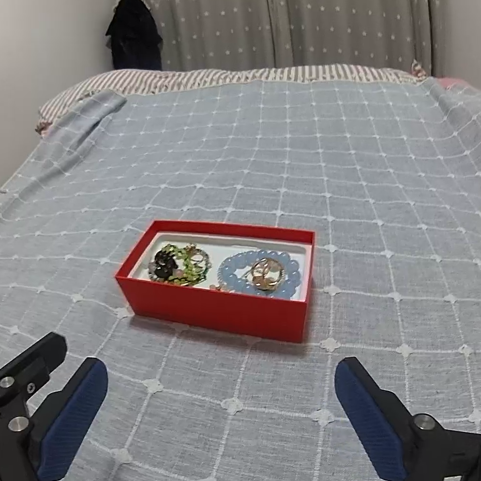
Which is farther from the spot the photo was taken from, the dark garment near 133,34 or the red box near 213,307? the dark garment
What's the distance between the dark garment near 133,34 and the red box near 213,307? 262 centimeters
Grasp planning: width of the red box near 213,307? 11 centimeters
